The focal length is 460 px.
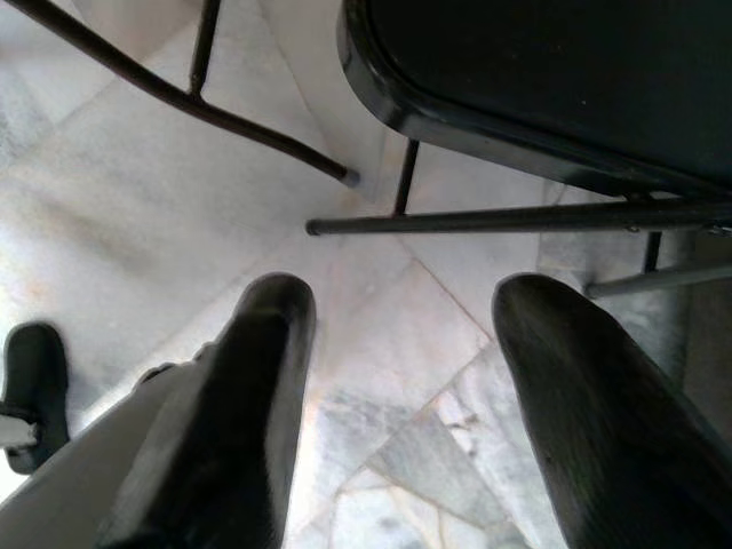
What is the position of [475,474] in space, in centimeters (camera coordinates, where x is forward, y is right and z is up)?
(66.6, 15.3, -30.1)

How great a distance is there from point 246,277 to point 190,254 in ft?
0.272

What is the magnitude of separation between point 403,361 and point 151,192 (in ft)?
1.393

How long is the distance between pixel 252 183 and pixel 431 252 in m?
0.274

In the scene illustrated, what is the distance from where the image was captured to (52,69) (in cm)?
64.1

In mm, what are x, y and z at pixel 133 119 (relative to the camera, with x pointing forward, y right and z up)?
(644, -328, 202)

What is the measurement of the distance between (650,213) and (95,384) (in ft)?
2.199

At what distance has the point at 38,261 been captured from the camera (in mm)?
625

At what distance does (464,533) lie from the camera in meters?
0.660

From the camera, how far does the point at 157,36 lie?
655mm

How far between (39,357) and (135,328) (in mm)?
121

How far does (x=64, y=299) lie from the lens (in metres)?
0.625

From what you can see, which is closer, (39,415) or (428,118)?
(428,118)

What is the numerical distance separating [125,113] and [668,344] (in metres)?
0.862

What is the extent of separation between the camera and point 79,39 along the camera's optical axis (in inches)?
16.02

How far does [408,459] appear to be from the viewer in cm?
65.9

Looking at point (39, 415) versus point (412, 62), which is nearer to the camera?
point (412, 62)

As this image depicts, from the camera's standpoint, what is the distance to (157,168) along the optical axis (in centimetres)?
64.3

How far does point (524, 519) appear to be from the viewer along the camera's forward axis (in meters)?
0.668

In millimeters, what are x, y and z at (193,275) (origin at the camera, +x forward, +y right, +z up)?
(641, -242, -14)

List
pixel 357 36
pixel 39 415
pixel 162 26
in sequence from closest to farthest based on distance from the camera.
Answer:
pixel 357 36, pixel 39 415, pixel 162 26

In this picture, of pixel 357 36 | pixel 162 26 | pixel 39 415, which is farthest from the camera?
pixel 162 26
